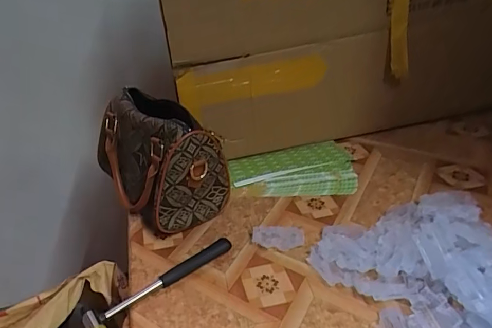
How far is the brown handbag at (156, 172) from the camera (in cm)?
64.6
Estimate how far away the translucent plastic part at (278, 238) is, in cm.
56.5
